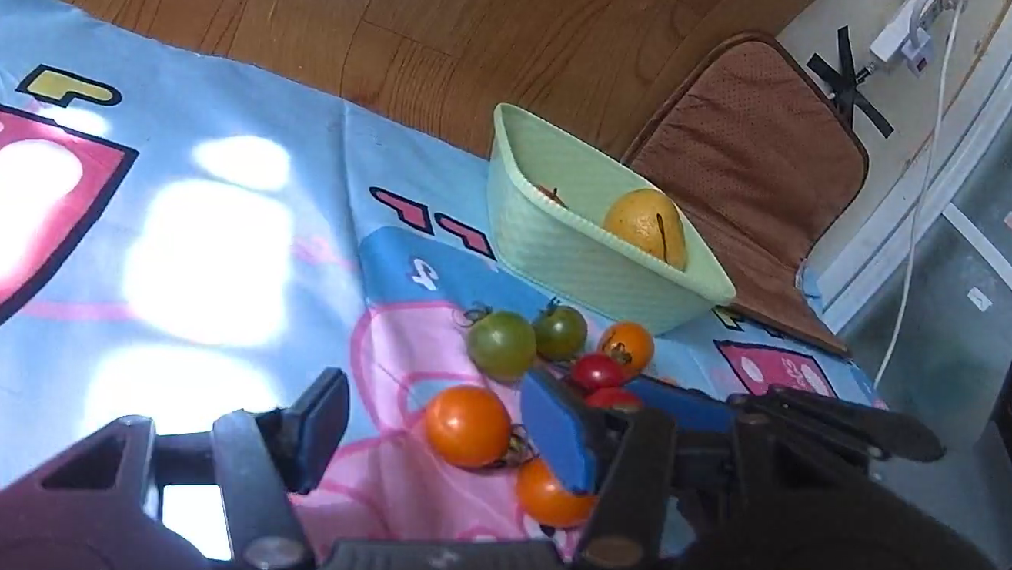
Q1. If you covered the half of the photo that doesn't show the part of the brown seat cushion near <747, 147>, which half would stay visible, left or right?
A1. right

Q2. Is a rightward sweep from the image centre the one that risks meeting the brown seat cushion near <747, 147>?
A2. yes

